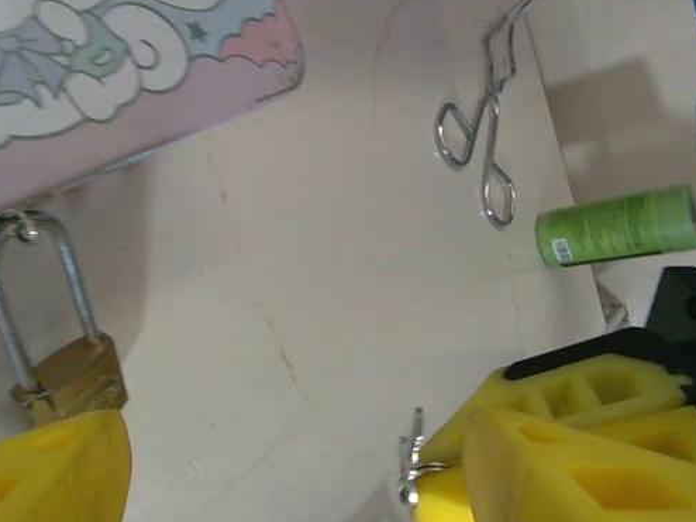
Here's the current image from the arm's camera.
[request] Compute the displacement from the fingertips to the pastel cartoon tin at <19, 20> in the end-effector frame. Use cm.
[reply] 5.3cm left, 6.3cm up, 4.2cm forward.
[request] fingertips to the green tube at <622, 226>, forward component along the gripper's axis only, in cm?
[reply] 30.9cm.
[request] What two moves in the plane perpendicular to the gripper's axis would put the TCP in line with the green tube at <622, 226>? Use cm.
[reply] 25.0cm right, 10.5cm down.
